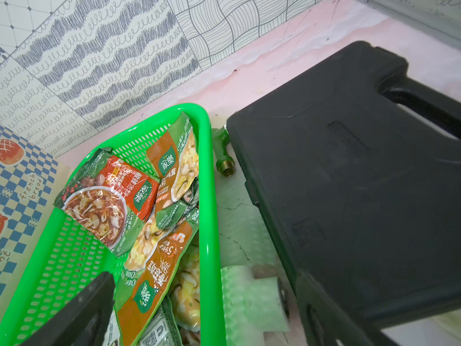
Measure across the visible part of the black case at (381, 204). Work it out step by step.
Actual size ~ 24.2 cm
Opposite edges: (332, 55), (419, 317)
Size in the image = sqrt((419 - 332)**2 + (317 - 55)**2) = 276 px
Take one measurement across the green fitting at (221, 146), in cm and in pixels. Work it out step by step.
Actual size ~ 8.1 cm
Opposite edges: (218, 129), (227, 176)
Size in the image = sqrt((227 - 218)**2 + (176 - 129)**2) = 48 px
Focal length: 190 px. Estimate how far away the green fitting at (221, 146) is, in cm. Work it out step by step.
Depth = focal length * actual size / size in the image = 190 * 8.1 / 48 = 32.1 cm
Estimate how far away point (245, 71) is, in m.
0.424
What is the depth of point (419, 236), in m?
0.122
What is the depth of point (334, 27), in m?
0.360
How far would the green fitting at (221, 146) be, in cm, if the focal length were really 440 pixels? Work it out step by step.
Depth = focal length * actual size / size in the image = 440 * 8.1 / 48 = 74.2 cm
